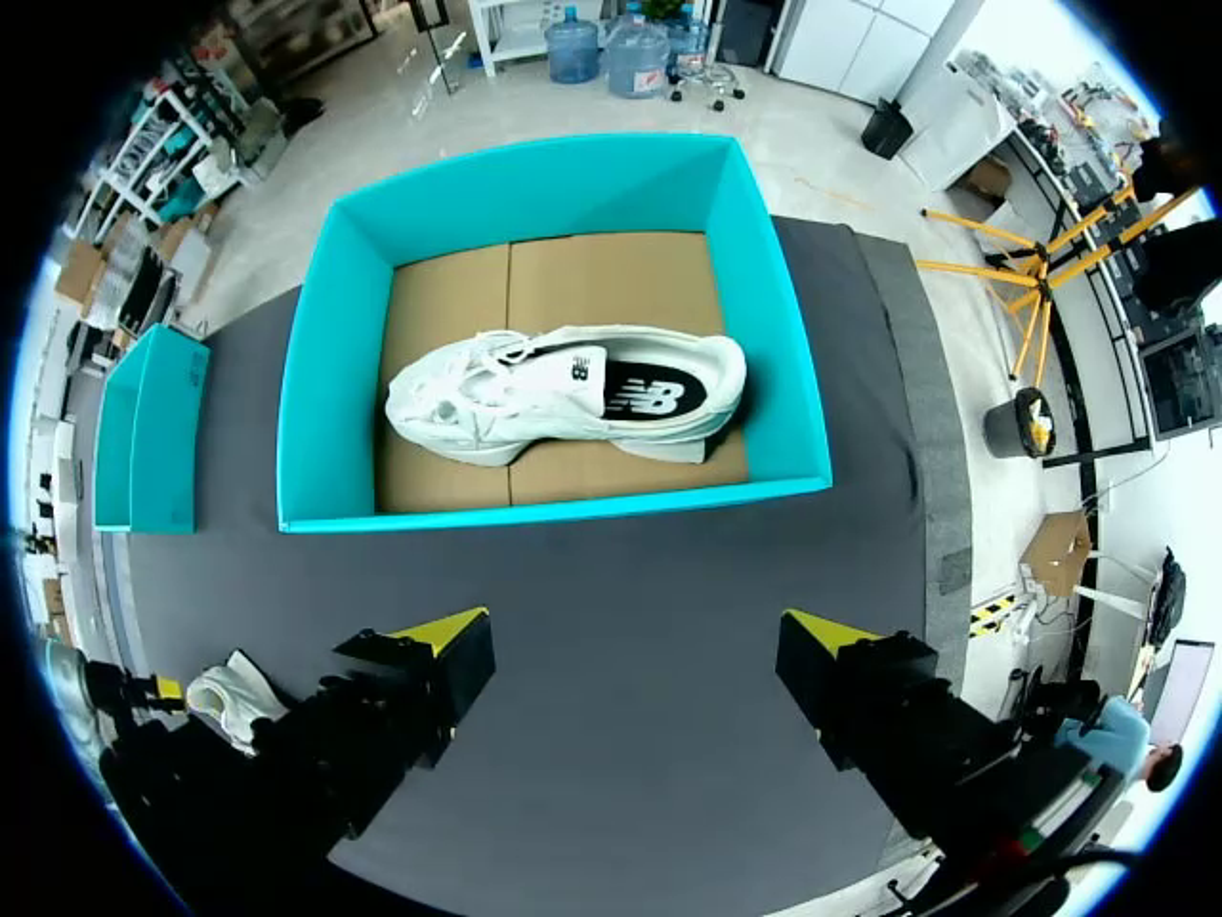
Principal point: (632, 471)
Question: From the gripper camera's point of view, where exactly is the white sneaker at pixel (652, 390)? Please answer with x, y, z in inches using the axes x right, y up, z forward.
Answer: (0.4, 2.4, 12.0)

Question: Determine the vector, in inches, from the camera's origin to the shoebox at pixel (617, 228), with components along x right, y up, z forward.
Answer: (-0.8, 10.0, 14.4)

